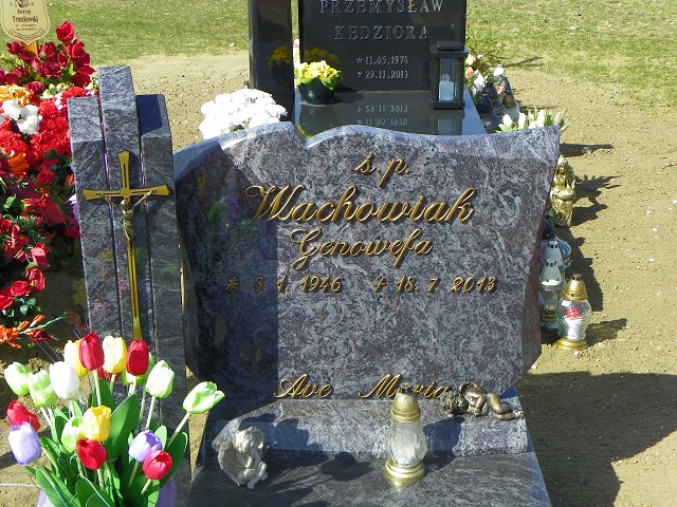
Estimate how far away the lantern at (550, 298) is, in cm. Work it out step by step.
Endpoints: (551, 258), (551, 330)
Real span: about 23.0 cm
Span in the image = 330 - 258 = 72 px
Focal length: about 1050 px
Distance = focal length * real span / span in the image = 1050 * 23.0 / 72 = 335.4 cm
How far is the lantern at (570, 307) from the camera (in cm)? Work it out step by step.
Endpoints: (579, 274), (567, 350)
Real span: about 23.5 cm
Span in the image = sqrt((579 - 567)^2 + (350 - 274)^2) = 77 px
Distance = focal length * real span / span in the image = 1050 * 23.5 / 77 = 320.5 cm
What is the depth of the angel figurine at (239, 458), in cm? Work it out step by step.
Endpoints: (249, 427), (249, 489)
Real span: about 12.4 cm
Span in the image = 489 - 427 = 62 px
Distance = focal length * real span / span in the image = 1050 * 12.4 / 62 = 210.0 cm
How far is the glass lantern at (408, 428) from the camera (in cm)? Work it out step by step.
Endpoints: (410, 383), (401, 486)
Real span: about 20.4 cm
Span in the image = sqrt((410 - 401)^2 + (486 - 383)^2) = 103 px
Distance = focal length * real span / span in the image = 1050 * 20.4 / 103 = 208.0 cm
